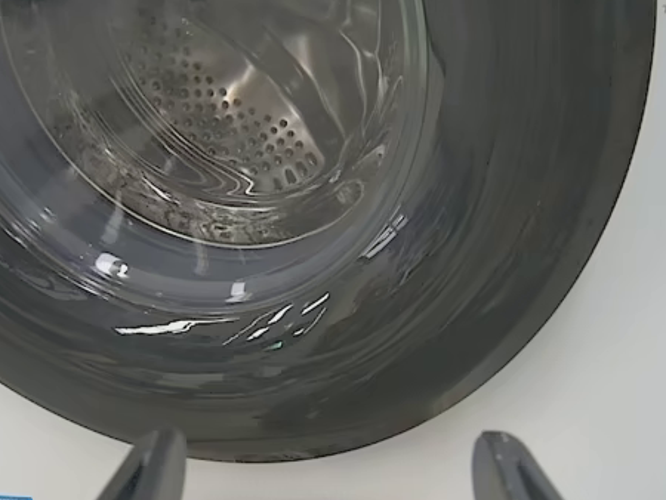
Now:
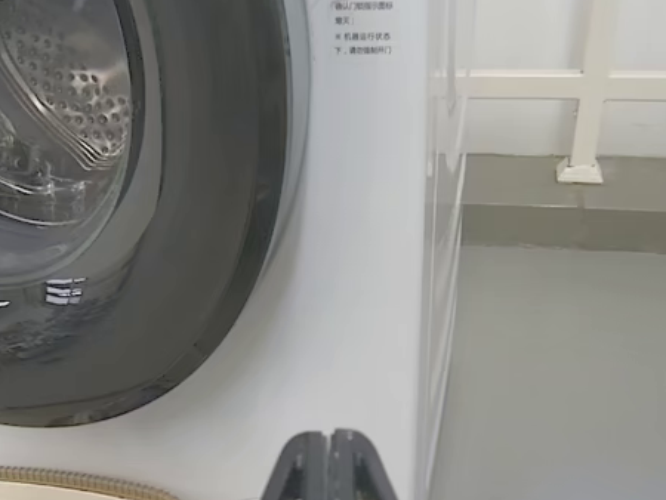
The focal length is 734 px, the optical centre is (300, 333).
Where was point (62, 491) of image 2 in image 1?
out of view
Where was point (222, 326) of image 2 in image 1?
[525, 328]
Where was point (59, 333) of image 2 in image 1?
[317, 356]
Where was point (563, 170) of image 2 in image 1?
out of view
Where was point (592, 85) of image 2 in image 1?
out of view
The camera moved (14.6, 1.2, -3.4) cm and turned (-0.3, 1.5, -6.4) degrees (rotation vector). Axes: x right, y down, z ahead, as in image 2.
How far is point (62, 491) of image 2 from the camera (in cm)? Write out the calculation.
Match in image 1: out of view, so can't triangulate
Depth by eye ~ 57.6 cm
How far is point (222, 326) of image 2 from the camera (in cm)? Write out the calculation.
Match in image 1: (525, 328)
Lens distortion: small
Corrected for the turn = (525, 328) rotated by (0.3, -1.5, 6.4) degrees = (504, 348)
Shift in x = 504 - 222 = 282 px
Pixels from centre = 504 - 300 = 204 px
Depth = (focal length * move right - pixels from centre * move ahead) / shift = (734 * 14.6 - 204 * (-3.4)) / 282 = (10716.4 - (-693.6)) / 282 = 11410 / 282 = 40.5 cm
